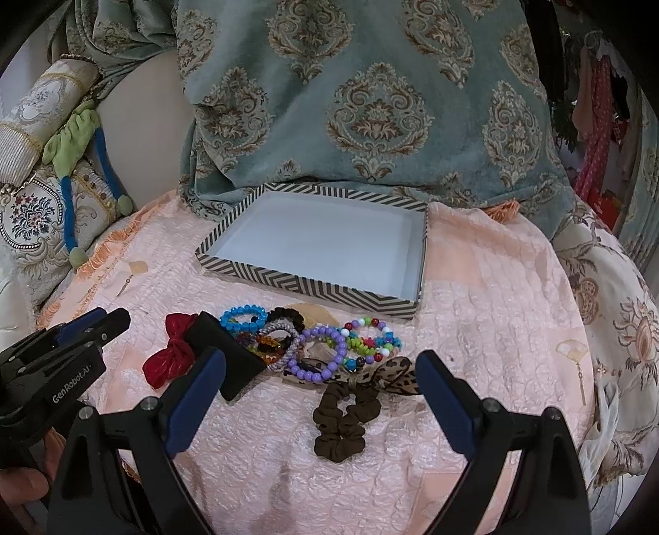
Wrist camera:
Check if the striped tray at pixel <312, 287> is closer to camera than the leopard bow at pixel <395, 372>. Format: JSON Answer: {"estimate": false}
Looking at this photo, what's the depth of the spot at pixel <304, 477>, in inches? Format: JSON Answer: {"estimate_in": 6.5}
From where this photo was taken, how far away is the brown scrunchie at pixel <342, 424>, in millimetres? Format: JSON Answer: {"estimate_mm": 188}
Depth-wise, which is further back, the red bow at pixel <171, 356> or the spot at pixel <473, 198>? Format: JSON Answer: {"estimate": "spot at pixel <473, 198>"}
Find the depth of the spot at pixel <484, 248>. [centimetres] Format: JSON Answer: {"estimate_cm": 36.2}
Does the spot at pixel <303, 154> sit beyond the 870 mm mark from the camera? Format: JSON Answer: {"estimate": false}
